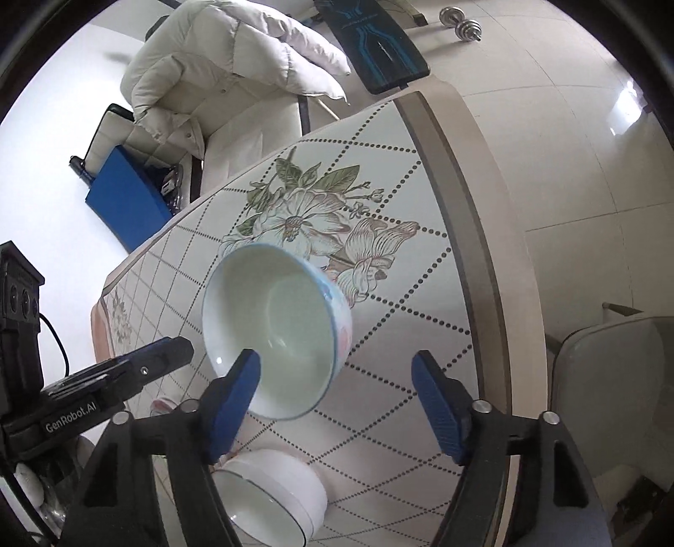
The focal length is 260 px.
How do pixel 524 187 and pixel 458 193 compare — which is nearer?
pixel 458 193

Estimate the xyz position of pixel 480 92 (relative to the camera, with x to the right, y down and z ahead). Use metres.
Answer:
(0.582, -0.774, 0.696)

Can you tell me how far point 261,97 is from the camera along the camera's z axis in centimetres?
61.1

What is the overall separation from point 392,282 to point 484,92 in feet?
3.535

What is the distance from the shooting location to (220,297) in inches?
7.07

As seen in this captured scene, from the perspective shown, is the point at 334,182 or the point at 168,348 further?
the point at 334,182

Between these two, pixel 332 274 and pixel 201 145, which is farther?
pixel 201 145

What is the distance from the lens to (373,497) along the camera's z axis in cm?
18.7

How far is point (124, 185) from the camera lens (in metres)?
0.683

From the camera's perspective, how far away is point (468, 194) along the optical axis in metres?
0.152

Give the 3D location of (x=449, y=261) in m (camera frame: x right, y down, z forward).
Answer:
(0.076, -0.017, 0.161)

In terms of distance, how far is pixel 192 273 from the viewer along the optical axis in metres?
0.284

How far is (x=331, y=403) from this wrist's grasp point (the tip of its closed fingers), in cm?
9.8

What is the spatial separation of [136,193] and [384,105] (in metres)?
0.969

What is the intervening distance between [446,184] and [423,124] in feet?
0.175

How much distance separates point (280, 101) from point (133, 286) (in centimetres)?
60.7

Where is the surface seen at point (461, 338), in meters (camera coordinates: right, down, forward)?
(0.085, 0.035, 0.158)

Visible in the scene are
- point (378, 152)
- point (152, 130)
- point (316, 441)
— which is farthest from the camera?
point (152, 130)

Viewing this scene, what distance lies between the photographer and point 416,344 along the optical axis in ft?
0.566

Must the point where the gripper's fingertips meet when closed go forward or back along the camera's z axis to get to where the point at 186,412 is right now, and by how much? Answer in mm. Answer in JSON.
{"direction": "back", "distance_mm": 60}

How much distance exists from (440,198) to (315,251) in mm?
104

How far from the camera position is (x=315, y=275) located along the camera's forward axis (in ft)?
0.463

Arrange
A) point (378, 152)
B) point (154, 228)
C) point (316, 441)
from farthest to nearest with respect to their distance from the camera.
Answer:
point (154, 228)
point (316, 441)
point (378, 152)

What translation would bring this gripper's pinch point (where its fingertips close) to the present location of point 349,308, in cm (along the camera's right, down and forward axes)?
(0.9, -2.0, 6.4)

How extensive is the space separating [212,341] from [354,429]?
0.445ft

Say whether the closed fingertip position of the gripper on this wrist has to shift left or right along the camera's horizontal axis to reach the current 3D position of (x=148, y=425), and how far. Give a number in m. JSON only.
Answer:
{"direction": "left", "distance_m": 0.064}

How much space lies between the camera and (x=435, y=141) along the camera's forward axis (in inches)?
6.26
